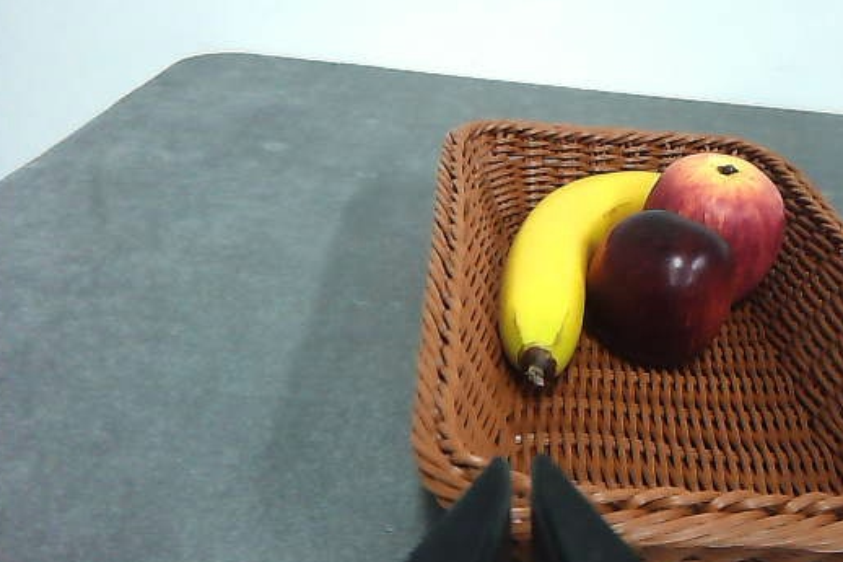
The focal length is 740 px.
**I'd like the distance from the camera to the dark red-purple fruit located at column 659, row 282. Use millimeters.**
Looks like 300 mm.

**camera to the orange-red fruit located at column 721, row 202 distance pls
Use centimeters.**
It's about 33.9 cm away.

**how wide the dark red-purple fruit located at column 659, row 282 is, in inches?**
About 2.3 in, judging by the image.

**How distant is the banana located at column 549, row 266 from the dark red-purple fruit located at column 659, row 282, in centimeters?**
Close to 4.8 cm.

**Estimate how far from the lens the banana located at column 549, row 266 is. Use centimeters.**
It's about 31.6 cm away.

